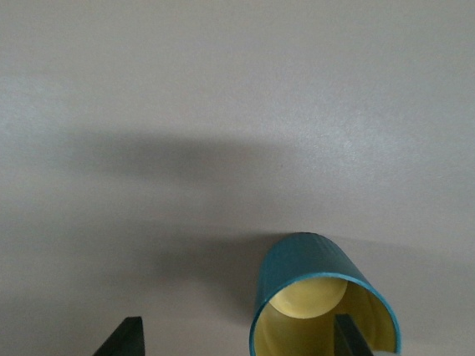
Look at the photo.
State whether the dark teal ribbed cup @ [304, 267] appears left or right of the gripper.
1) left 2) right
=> 2)
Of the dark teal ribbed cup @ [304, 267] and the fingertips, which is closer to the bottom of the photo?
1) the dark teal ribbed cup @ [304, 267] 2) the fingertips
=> 2)
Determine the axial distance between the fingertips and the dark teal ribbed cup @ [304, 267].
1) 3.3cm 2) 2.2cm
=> 2)
